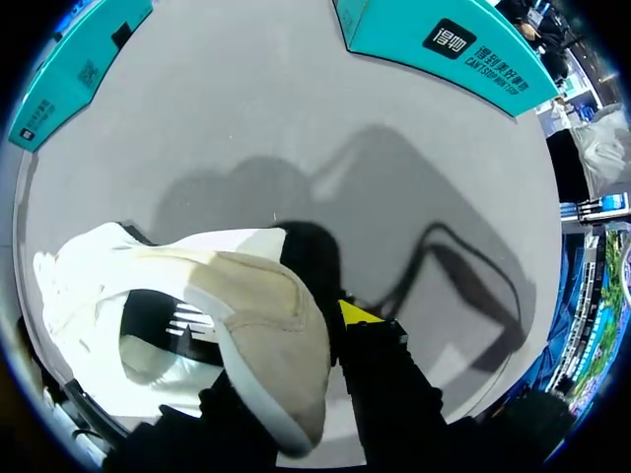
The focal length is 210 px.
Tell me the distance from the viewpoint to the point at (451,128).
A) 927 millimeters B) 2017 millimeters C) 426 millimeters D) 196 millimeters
D
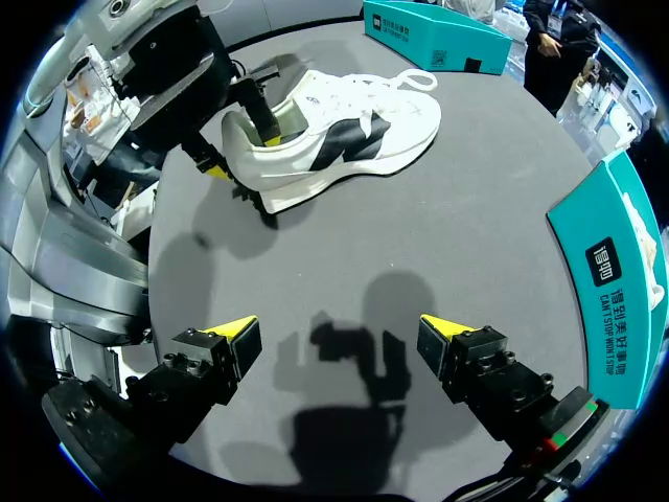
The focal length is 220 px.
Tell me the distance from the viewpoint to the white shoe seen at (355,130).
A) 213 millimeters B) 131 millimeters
A
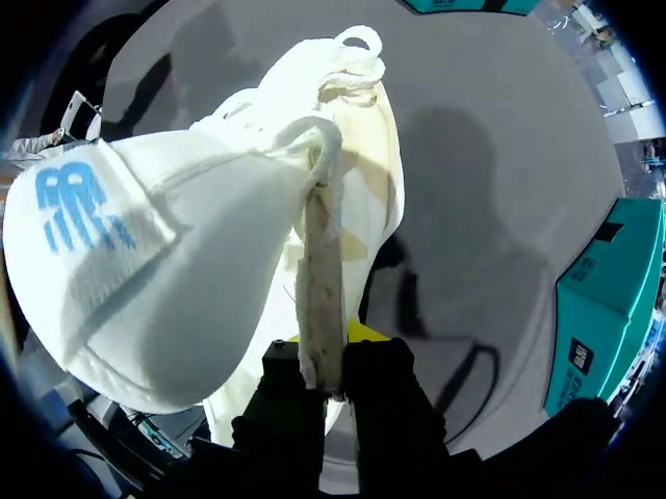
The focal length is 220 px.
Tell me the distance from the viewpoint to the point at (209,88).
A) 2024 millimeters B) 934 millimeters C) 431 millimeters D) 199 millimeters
D
